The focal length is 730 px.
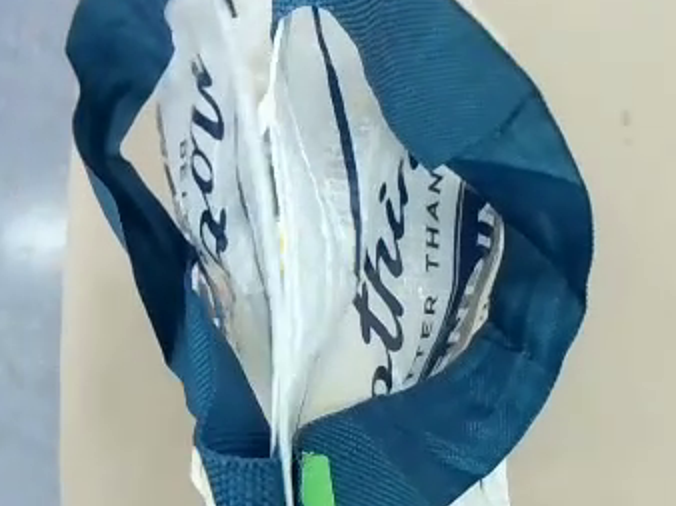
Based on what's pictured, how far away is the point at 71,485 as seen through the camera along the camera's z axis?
0.413m

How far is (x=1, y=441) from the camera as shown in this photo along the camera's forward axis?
1360 mm

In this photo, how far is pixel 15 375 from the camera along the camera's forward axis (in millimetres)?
1351

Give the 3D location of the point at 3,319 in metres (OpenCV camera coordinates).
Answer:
(-0.673, 0.122, 1.349)

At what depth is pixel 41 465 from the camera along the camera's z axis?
4.446 ft

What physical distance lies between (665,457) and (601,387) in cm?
6.3

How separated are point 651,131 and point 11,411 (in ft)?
4.414

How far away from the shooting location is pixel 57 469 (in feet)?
4.435

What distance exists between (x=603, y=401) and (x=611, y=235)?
0.308ft

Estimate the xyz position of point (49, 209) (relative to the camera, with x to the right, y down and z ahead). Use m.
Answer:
(-0.558, -0.094, 1.332)

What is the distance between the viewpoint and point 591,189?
0.384m

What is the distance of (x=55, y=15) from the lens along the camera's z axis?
1.312 metres

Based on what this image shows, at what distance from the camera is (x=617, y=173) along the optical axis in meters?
0.383

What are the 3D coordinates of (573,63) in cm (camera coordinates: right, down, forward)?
(13.0, -10.7, 38.2)

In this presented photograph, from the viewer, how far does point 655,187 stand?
0.382m
